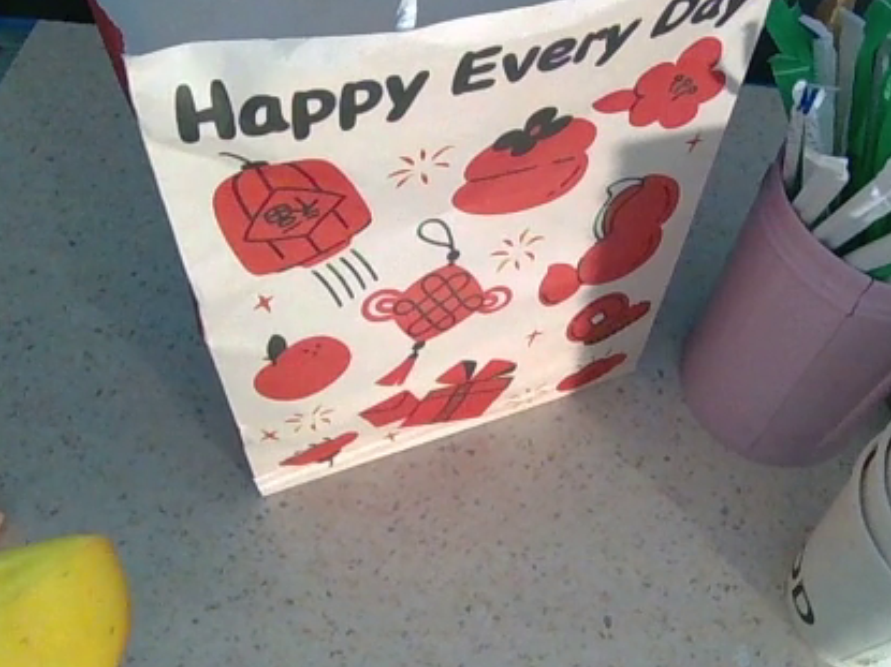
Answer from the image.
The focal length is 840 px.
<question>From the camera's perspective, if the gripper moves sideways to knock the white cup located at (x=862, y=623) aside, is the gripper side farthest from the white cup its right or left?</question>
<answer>left</answer>
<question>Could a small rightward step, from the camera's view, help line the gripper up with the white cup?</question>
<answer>yes</answer>
